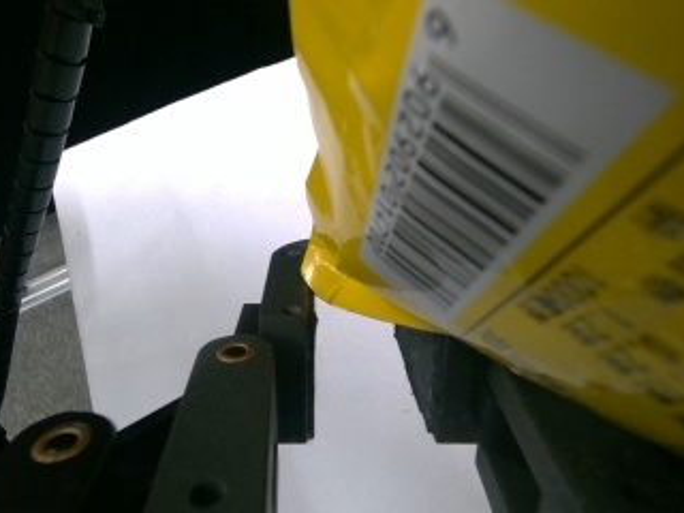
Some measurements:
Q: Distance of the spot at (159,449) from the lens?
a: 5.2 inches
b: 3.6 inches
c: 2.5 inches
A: c
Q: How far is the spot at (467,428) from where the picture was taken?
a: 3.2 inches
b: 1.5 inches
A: a
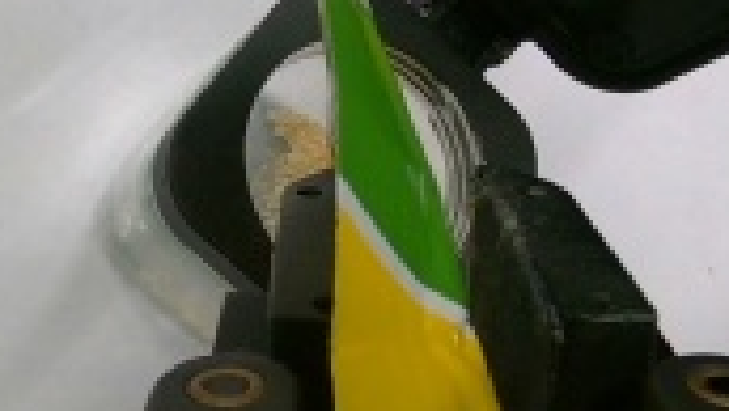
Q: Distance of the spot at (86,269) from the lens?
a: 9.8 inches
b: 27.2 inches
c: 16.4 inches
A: a
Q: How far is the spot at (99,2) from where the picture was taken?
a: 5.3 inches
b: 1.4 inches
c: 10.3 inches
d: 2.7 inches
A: c
